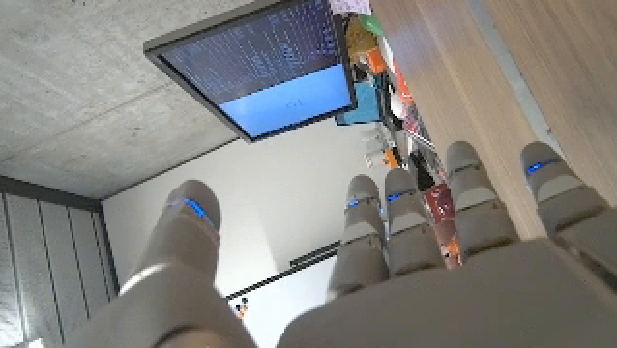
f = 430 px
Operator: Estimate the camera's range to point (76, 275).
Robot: 2.16 m
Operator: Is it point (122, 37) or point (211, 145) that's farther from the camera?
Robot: Point (211, 145)
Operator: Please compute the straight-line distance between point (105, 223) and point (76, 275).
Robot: 0.43 m
